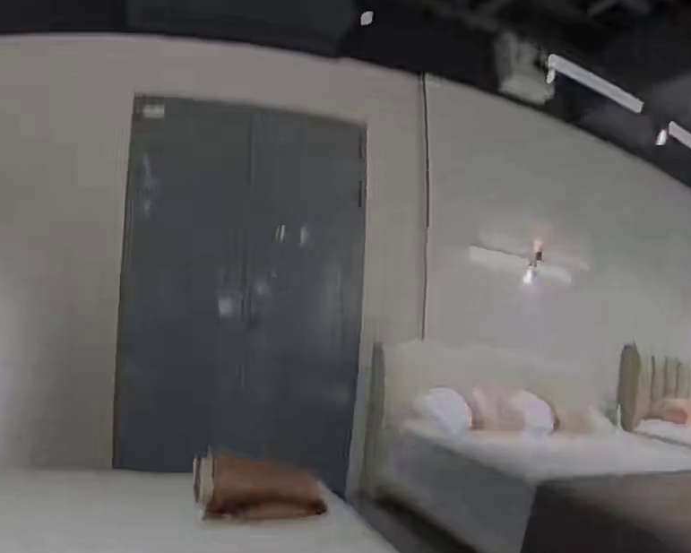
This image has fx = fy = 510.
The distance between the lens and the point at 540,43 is 2.97 m.
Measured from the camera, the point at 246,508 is 0.95 m away.
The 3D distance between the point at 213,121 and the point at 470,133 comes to 1.83 m.
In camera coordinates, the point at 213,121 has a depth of 3.03 m.
